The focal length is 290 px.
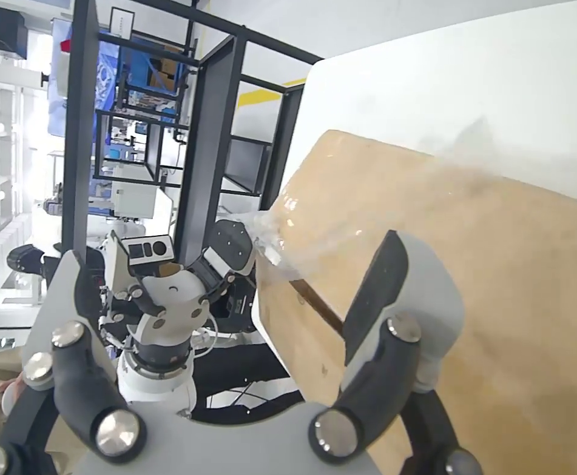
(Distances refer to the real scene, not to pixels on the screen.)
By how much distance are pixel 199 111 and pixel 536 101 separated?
90.6 cm

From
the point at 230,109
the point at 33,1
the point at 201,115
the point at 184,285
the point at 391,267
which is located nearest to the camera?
the point at 391,267

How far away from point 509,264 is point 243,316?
1.640 metres

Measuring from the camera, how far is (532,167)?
296mm

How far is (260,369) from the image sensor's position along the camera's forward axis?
1.035 metres

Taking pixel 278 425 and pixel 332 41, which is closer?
pixel 278 425

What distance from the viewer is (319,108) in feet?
1.868

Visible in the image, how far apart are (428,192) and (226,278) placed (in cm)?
18.1

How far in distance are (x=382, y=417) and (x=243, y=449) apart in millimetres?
31

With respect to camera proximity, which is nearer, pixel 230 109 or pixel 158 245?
pixel 158 245

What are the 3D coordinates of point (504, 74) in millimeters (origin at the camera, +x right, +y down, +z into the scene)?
(218, -163, 315)

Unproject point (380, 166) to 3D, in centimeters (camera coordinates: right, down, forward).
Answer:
(6.8, -5.1, 23.7)

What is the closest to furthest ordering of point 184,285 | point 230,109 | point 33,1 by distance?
point 184,285
point 230,109
point 33,1

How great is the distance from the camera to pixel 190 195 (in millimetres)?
971

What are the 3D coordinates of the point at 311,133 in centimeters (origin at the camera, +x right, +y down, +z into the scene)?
(4.0, -19.4, 58.7)

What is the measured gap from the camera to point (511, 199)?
182 mm

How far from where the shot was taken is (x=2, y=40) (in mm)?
2517

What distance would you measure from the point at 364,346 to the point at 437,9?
4.514ft

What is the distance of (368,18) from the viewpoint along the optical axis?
4.301 ft

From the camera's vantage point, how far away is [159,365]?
0.274 m

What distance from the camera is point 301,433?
0.209 ft

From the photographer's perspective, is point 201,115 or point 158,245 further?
point 201,115

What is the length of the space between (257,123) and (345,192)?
2074mm
